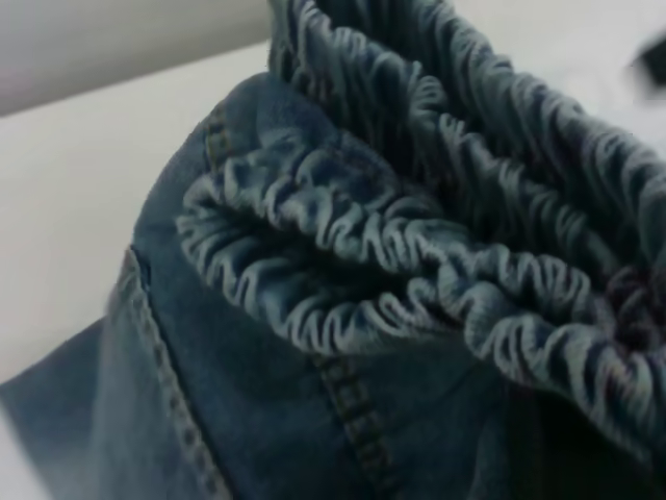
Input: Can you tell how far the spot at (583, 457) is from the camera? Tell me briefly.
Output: 9.1 centimetres, roughly.
